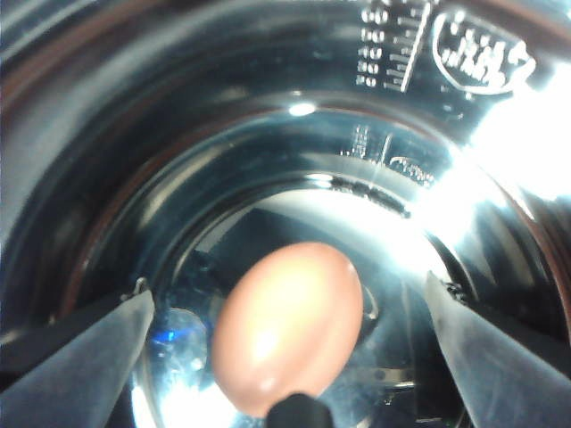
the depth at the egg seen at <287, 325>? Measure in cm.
10.8 centimetres
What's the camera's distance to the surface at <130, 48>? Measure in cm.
11.4 centimetres
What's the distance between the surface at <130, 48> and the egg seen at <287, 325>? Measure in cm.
8.9 centimetres
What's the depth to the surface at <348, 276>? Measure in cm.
12.6 centimetres
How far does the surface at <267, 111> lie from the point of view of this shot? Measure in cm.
16.1 centimetres
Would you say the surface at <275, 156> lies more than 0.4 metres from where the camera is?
nope
